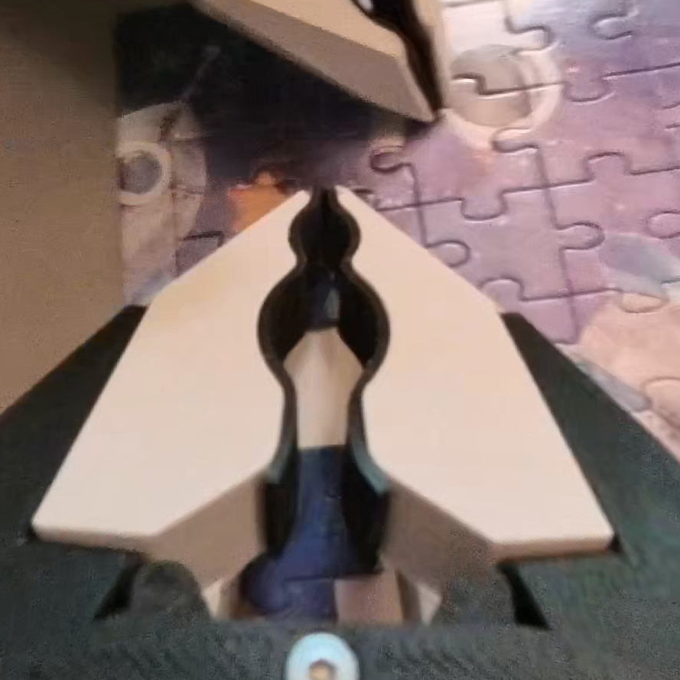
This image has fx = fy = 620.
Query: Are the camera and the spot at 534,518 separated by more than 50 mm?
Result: Yes.
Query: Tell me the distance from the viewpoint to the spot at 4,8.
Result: 166 mm.
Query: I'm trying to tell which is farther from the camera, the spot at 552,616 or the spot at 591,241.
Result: The spot at 591,241.
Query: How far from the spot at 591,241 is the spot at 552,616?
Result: 106 mm.
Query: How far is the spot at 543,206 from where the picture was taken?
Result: 149 mm.
